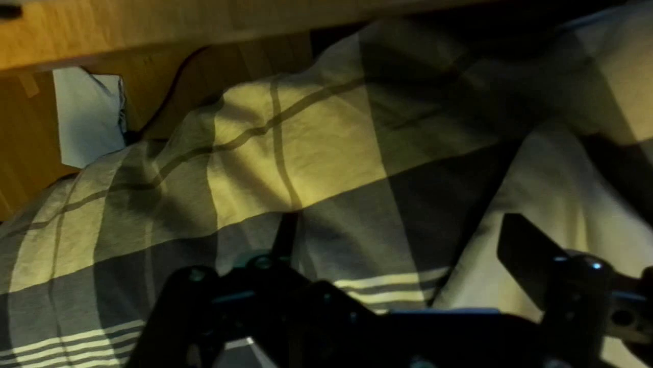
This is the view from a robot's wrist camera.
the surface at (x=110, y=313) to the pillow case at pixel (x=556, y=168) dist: 0.365 metres
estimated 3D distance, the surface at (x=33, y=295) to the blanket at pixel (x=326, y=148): 0.341 metres
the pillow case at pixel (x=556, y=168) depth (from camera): 0.192 metres
